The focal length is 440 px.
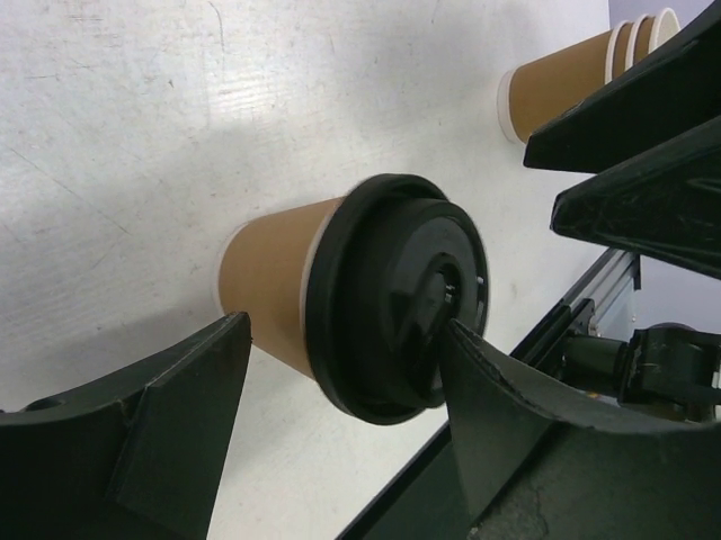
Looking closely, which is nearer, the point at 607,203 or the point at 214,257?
the point at 607,203

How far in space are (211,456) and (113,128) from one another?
132 mm

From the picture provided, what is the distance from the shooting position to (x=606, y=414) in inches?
2.79

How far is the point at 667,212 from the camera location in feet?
0.424

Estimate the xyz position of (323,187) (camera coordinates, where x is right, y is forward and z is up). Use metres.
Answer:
(-0.019, 0.247, 0.049)

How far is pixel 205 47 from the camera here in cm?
19.5

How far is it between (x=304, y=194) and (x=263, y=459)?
5.60 inches

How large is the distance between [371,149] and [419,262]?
153 millimetres

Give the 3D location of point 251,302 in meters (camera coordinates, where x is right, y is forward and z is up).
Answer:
(-0.042, 0.173, -0.010)

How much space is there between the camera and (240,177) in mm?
212

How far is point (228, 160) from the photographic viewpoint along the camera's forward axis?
206 mm

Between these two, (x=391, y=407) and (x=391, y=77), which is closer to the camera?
(x=391, y=407)

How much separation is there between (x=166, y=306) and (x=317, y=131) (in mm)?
122

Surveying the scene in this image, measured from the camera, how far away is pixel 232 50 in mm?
204

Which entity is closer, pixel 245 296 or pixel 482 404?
pixel 482 404

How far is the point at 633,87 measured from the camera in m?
0.166

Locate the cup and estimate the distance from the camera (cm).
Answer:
(270,282), 15.8 cm

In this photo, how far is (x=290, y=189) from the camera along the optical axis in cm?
23.2
